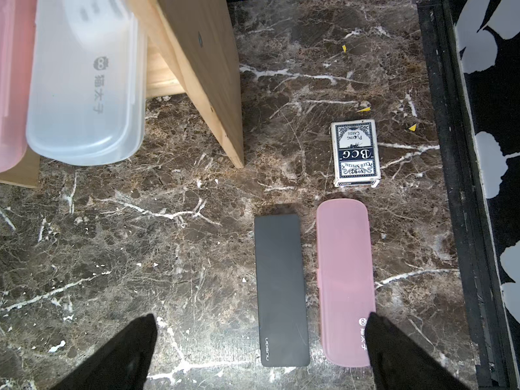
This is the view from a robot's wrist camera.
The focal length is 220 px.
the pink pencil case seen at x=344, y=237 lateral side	right
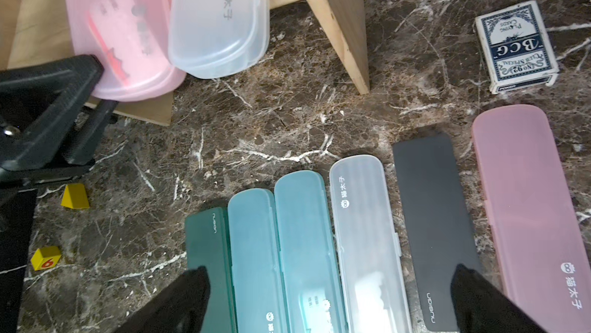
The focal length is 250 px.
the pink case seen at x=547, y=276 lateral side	right
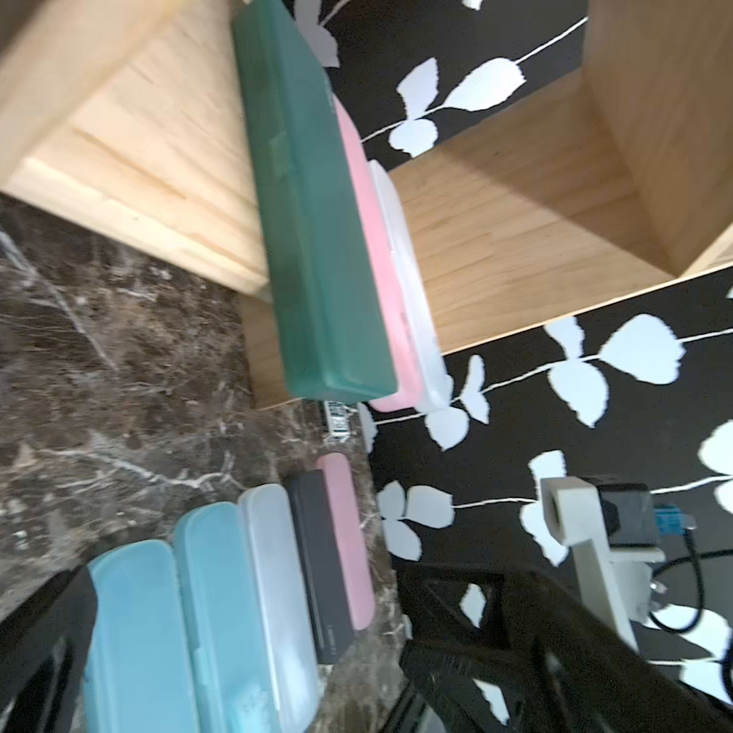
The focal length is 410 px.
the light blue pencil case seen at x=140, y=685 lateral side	left
